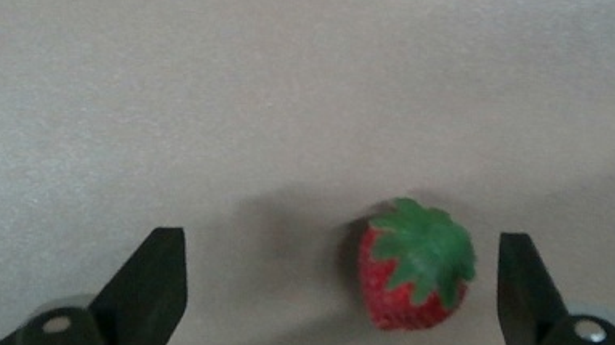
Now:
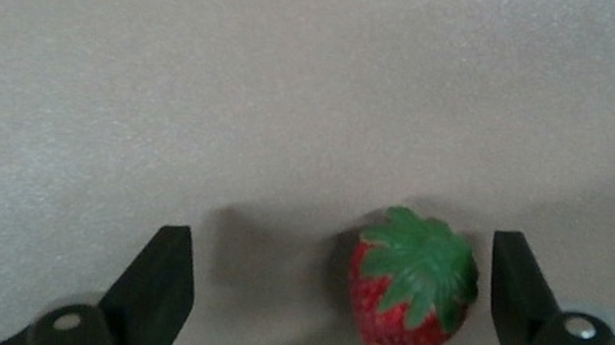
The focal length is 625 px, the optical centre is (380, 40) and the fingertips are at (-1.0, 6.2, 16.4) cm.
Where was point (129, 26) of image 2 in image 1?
[156, 32]
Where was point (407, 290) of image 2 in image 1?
[412, 272]
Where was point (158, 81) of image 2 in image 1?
[184, 82]
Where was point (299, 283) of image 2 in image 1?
[314, 266]
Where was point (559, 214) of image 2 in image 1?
[550, 205]
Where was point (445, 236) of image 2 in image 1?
[446, 224]
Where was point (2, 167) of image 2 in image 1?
[42, 161]
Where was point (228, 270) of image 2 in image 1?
[248, 255]
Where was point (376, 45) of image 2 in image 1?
[384, 51]
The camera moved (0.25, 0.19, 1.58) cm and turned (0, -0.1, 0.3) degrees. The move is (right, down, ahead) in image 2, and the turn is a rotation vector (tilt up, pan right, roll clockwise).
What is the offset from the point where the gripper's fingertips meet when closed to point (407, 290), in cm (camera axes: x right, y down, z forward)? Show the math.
In image 1: (412, 272)
Lens distortion: small
With the camera's turn undone = (412, 272) rotated by (0, 0.1, -0.3) degrees = (414, 272)
Shift in y = 272 − 290 = -18 px
Pixels from centre = 272 − 40 = 232 px
Depth = (focal length × move down − pixels from centre × move ahead) ÷ shift = (625 × 0.19 − 232 × 1.58) ÷ (-18) = (118.75 − 366.56) ÷ (-18) = -247.81 ÷ (-18) = 13.8 cm
Right of the camera = (x − centre x) × depth ÷ focal length = (407 − 380) × 13.8 ÷ 625 = 0.6 cm
Down from the camera = (y − centre y) × depth ÷ focal length = (290 − 40) × 13.8 ÷ 625 = 5.5 cm
From the fingertips = (right, down, depth) − fingertips = (0.6, 5.5, 13.8) − (-1.0, 6.2, 16.4) = (1.6, -0.7, -2.6) cm
Would closing now pinch that exact spot? maybe
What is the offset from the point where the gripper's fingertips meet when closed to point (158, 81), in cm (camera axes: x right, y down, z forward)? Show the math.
In image 1: (184, 82)
Lens distortion: small
With the camera's turn undone = (184, 82) rotated by (0, 0.1, -0.3) degrees = (185, 83)
Shift in x = 185 − 158 = 27 px
Pixels from centre = 185 − 380 = -195 px
Depth = (focal length × move right − pixels from centre × move ahead) ÷ shift = (625 × 0.25 − (-195) × 1.58) ÷ 27 = (156.25 − (-308.1)) ÷ 27 = 464.35 ÷ 27 = 17.2 cm
Right of the camera = (x − centre x) × depth ÷ focal length = (158 − 380) × 17.2 ÷ 625 = -6.1 cm
Down from the camera = (y − centre y) × depth ÷ focal length = (81 − 40) × 17.2 ÷ 625 = 1.1 cm
From the fingertips = (right, down, depth) − fingertips = (-6.1, 1.1, 17.2) − (-1.0, 6.2, 16.4) = (-5.1, -5.1, 0.8) cm
Would closing now pinch that exact spot? no
